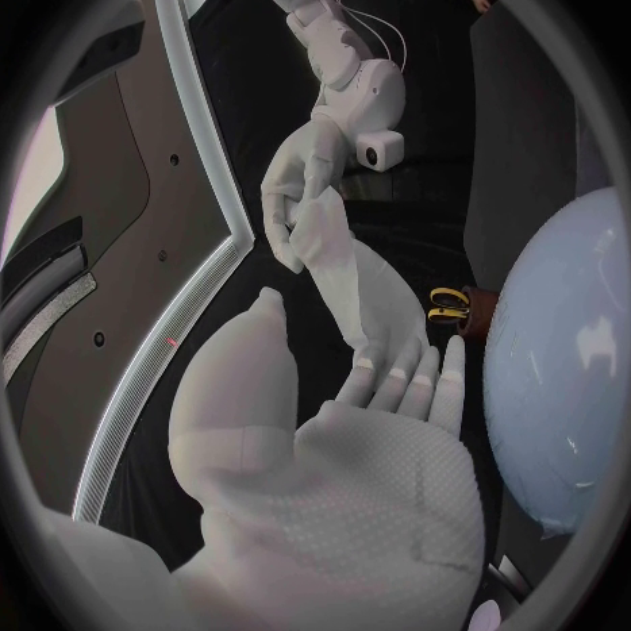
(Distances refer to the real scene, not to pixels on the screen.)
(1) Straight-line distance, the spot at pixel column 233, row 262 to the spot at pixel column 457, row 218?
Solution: 170.6 cm
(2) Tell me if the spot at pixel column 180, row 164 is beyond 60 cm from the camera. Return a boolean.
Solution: true
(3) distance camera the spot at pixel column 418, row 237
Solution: 92.0 cm
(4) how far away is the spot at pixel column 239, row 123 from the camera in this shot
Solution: 99.7 cm
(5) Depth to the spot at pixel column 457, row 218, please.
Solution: 81.9 cm
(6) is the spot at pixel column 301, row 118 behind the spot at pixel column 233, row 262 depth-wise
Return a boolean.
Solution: false
